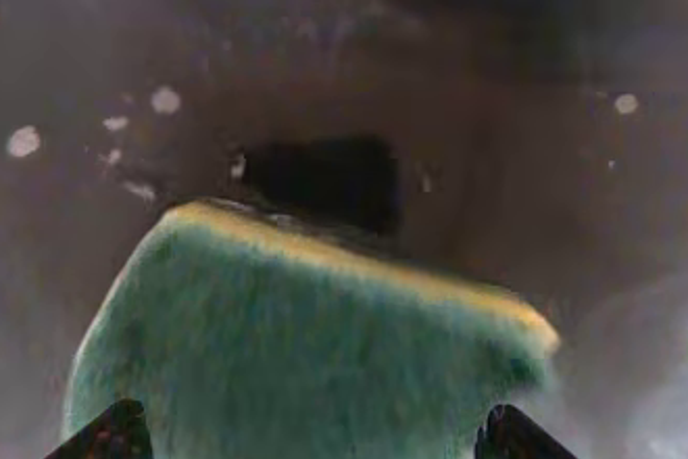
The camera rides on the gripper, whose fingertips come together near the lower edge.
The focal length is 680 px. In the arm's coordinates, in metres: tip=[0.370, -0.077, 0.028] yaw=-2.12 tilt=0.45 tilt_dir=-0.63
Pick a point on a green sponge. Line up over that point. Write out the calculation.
Green sponge: pixel (317, 364)
Spot straight below the gripper: (305, 407)
Gap right in the picture ≈ 0.002 m
Gap up in the picture ≈ 0.008 m
Picture right, in the arm's axes = (cos(yaw), sin(yaw)) = (cos(-2.12), sin(-2.12)) = (-0.522, -0.853)
Picture up, in the arm's axes = (-sin(yaw), cos(yaw)) = (0.853, -0.522)
Move = gap right × picture right + gap up × picture up = 0.002 × (-0.522, -0.853) + 0.008 × (0.853, -0.522) = (0.006, -0.006) m
Goal = tip + move = (0.370, -0.077) + (0.006, -0.006) = (0.376, -0.083) m
Length of the move = √(0.006² + (-0.006)²) = 0.008 m
Lined up already (within 0.02 m)? 0.008 < 0.02, so yes
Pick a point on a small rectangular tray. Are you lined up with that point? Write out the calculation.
Small rectangular tray: pixel (618, 92)
Spot straight below the gripper: (305, 407)
Gap right in the picture ≈ 0.059 m
Gap up in the picture ≈ 0.055 m
Picture right, in the arm's axes = (cos(yaw), sin(yaw)) = (cos(-2.12), sin(-2.12)) = (-0.522, -0.853)
Picture up, in the arm's axes = (-sin(yaw), cos(yaw)) = (0.853, -0.522)
Move = gap right × picture right + gap up × picture up = 0.059 × (-0.522, -0.853) + 0.055 × (0.853, -0.522) = (0.016, -0.079) m
Goal = tip + move = (0.370, -0.077) + (0.016, -0.079) = (0.386, -0.156) m
Length of the move = √(0.016² + (-0.079)²) = 0.081 m
Lined up (within 0.02 m)? 0.081 ≥ 0.02, so no
